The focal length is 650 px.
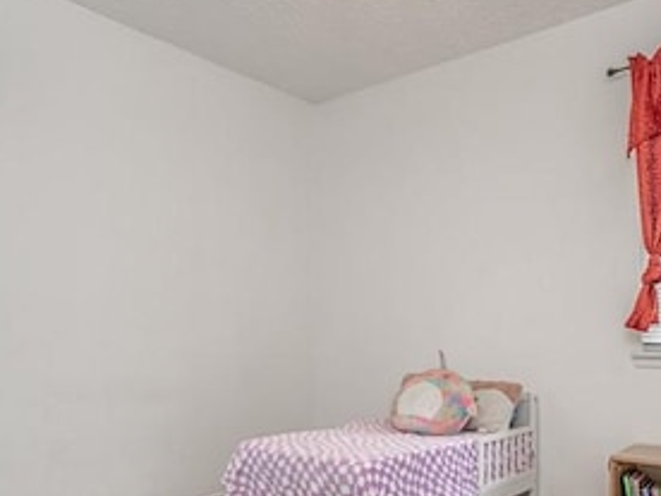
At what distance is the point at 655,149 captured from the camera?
2951 millimetres

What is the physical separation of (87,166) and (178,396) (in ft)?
4.15

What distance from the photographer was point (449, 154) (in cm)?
384

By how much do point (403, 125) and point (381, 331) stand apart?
1.26m

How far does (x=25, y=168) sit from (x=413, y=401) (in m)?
2.08

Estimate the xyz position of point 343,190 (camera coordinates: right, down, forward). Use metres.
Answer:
(0.10, -0.34, 4.34)

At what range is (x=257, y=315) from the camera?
404 centimetres

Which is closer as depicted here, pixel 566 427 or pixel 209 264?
pixel 566 427

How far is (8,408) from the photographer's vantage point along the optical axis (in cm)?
287

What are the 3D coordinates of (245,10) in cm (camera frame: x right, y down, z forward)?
(-40, -112, 341)

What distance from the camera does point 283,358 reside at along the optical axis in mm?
4150

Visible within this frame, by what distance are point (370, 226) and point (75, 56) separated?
185cm

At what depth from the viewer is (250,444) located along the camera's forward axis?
2.58m

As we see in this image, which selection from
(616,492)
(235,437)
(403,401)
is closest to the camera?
(616,492)

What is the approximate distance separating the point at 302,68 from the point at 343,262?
3.90 ft

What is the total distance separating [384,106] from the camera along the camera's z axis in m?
4.20

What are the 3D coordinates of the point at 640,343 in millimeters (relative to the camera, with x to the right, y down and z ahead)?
(1464, 460, 2943)

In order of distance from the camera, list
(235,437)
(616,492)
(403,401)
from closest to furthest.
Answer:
(616,492)
(403,401)
(235,437)

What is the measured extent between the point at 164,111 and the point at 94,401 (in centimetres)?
159

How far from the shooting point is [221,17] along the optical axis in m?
3.48

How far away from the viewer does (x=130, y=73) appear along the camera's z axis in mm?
3576

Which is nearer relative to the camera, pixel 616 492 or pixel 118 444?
pixel 616 492

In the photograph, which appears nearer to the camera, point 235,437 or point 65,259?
point 65,259
